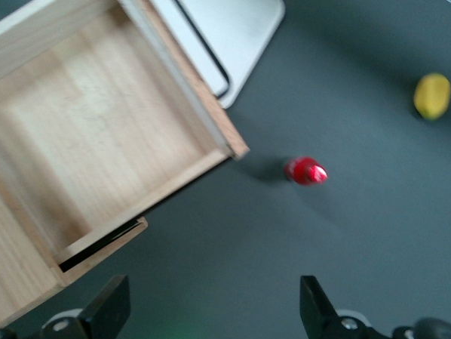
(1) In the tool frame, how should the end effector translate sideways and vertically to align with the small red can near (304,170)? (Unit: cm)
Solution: 12.9 cm right, 3.0 cm up
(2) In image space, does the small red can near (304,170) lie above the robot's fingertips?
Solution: yes
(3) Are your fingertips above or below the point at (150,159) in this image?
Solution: below
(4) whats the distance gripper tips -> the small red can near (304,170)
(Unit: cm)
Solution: 35.2 cm
